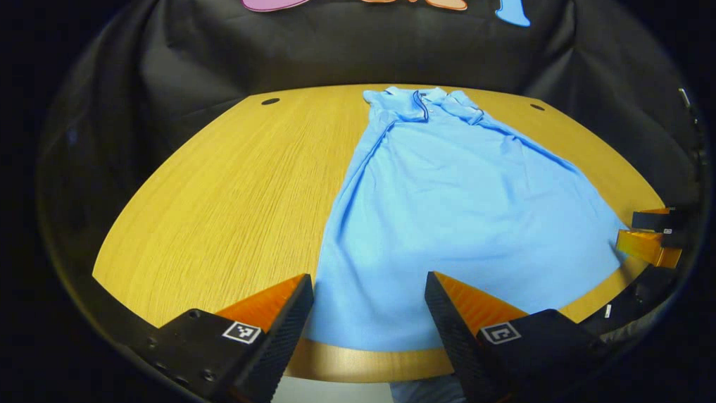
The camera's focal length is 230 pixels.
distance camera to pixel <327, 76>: 23.2 inches
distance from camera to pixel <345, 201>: 8.6 inches
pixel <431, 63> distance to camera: 21.5 inches
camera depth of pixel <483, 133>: 12.9 inches
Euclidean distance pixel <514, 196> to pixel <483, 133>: 6.8 inches
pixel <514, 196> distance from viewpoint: 8.4 inches
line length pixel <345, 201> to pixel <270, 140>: 8.6 inches
